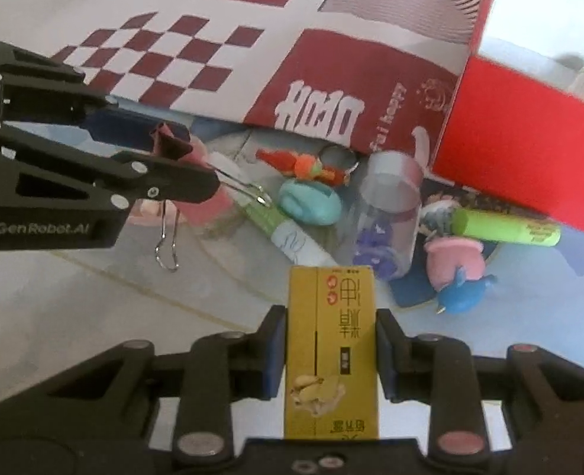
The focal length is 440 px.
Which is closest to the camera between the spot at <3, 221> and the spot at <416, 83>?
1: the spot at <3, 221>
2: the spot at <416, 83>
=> 1
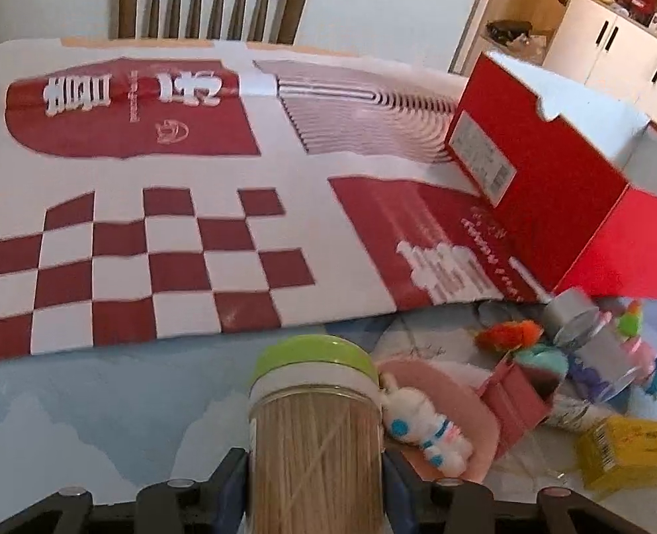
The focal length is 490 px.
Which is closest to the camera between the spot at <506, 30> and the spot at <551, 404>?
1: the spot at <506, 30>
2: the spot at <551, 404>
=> 2
